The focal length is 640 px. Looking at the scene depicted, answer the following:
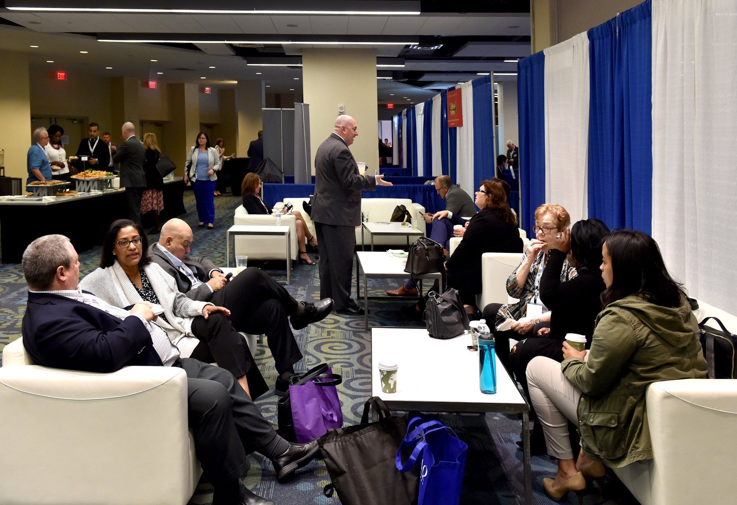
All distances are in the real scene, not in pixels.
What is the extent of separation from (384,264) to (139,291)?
2.37m

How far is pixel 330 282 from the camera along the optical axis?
570cm

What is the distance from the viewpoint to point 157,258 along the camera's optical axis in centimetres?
348

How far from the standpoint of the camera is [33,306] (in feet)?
7.41

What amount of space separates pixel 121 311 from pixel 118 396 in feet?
2.10

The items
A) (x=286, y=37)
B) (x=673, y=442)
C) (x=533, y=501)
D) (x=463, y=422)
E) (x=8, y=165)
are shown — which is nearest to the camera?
(x=673, y=442)

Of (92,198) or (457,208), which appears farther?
(92,198)

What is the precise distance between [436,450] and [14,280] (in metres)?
6.16

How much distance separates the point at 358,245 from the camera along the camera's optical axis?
29.2ft

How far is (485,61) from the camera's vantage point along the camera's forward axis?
47.9 ft

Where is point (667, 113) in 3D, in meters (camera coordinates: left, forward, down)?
(-1.67, 3.59, -0.78)

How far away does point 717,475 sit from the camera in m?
2.05

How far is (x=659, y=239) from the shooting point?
3.72 meters

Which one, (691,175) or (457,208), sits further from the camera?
(457,208)

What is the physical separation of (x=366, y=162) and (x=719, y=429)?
10.3 m

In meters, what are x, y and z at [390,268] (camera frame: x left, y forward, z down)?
(-0.18, 5.04, 0.12)

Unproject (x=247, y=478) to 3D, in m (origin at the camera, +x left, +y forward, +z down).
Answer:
(0.53, 2.81, 0.99)

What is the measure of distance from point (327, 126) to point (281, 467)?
9.35 meters

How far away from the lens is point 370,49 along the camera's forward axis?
38.0 ft

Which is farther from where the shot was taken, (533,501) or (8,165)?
(8,165)

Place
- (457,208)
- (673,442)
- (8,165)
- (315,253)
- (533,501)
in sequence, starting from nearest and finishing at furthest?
(673,442)
(533,501)
(457,208)
(315,253)
(8,165)

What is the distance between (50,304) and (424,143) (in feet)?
35.8

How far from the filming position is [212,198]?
35.8ft
